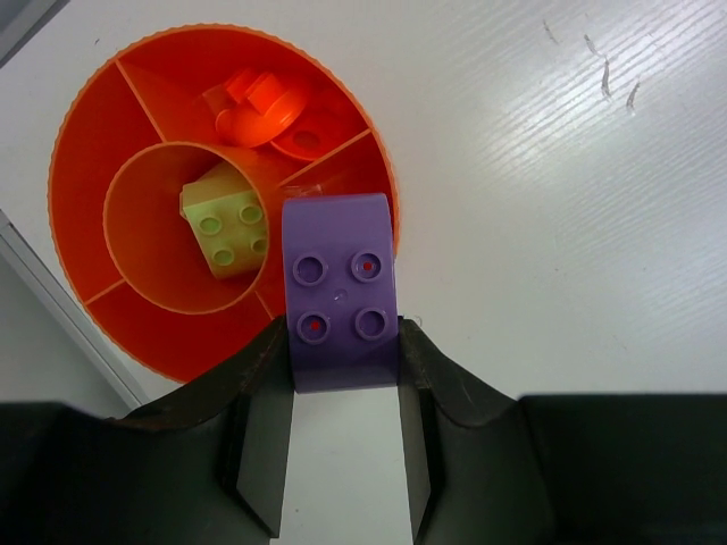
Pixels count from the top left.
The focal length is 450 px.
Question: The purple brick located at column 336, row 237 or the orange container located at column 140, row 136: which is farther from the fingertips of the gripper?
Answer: orange container

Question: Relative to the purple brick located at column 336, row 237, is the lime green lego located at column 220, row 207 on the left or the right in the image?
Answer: left

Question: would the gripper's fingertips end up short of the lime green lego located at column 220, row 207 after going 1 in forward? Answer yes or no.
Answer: Yes.

